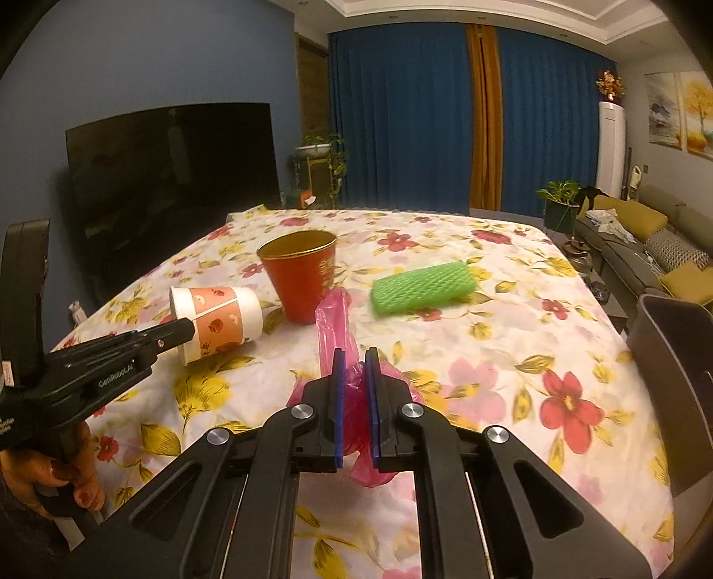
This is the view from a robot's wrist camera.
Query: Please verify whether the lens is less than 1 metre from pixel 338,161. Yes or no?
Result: No
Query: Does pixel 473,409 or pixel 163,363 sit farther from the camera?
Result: Pixel 163,363
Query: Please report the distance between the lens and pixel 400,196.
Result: ~3.21 metres
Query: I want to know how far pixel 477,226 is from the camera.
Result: ~0.53 metres
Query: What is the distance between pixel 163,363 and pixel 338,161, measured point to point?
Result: ~2.36 metres
